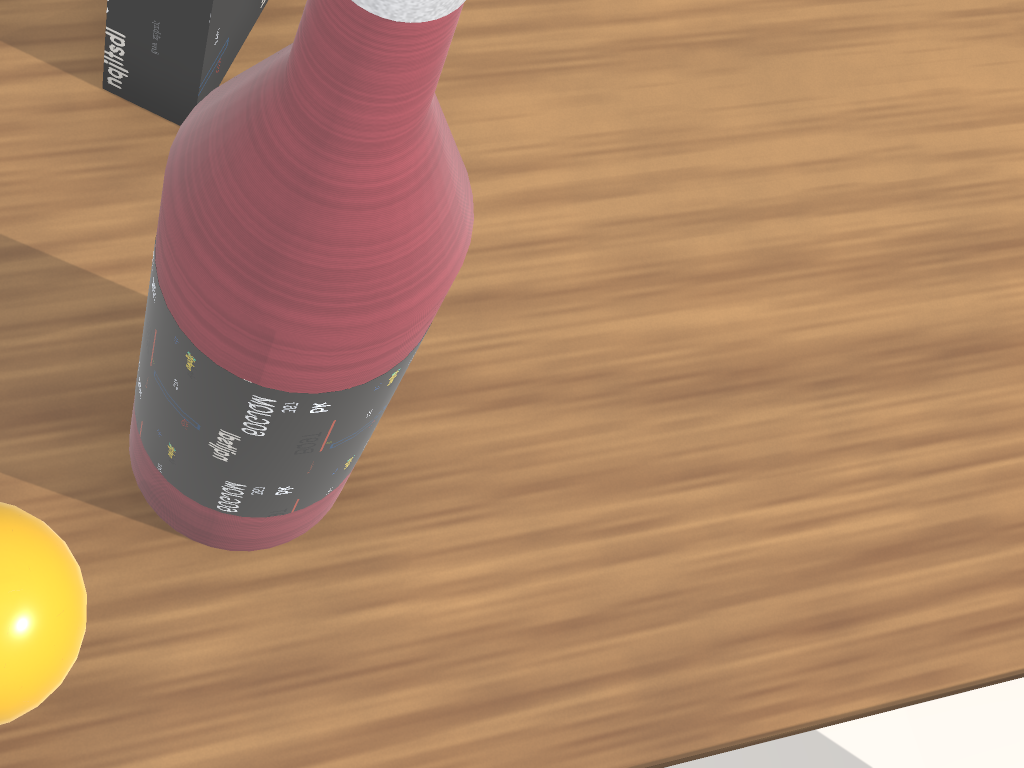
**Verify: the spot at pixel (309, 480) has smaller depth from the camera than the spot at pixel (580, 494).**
Yes

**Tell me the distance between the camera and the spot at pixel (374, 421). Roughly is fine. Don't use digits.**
Forty-seven centimetres

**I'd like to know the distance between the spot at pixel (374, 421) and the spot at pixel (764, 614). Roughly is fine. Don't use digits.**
Nineteen centimetres

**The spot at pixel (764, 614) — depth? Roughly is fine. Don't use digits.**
Fifty-nine centimetres

